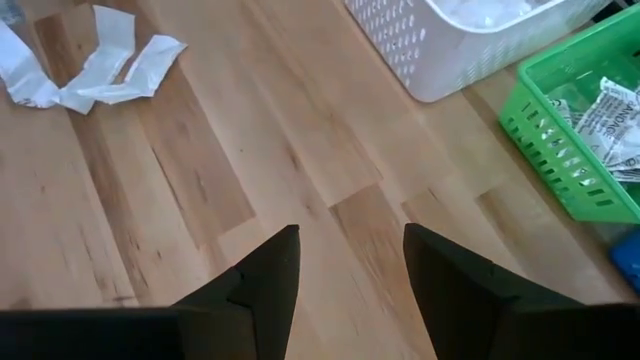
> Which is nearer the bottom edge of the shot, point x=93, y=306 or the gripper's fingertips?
Point x=93, y=306.
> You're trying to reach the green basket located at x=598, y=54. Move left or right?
Right.
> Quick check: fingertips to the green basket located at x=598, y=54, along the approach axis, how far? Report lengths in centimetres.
15.4 cm.
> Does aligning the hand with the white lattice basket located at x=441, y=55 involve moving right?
Yes.
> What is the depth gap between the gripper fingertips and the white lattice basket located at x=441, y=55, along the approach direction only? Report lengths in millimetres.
103 mm.
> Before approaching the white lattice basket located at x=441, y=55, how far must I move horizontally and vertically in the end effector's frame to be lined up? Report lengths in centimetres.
Right by 5.5 cm, up by 5.7 cm.
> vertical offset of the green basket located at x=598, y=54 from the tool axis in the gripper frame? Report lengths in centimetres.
Up by 5.9 cm.
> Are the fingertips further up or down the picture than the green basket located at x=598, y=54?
Down.
